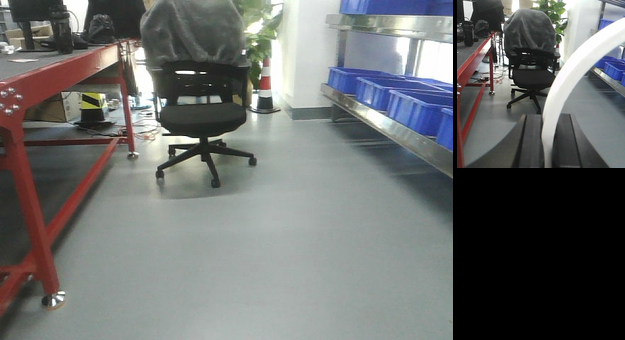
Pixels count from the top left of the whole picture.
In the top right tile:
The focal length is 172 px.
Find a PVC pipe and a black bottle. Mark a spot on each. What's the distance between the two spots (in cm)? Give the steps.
PVC pipe: pixel (594, 50), depth: about 7.7 cm
Black bottle: pixel (468, 33), depth: about 146.1 cm
Gap across the image: about 73.9 cm
Depth gap = 146.1 - 7.7 = 138.4 cm
Distance = sqrt(gap across the image^2 + depth gap^2) = sqrt(73.9^2 + 138.4^2) = 156.9 cm
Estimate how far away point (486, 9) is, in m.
2.202
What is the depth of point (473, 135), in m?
1.595
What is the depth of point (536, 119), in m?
0.095
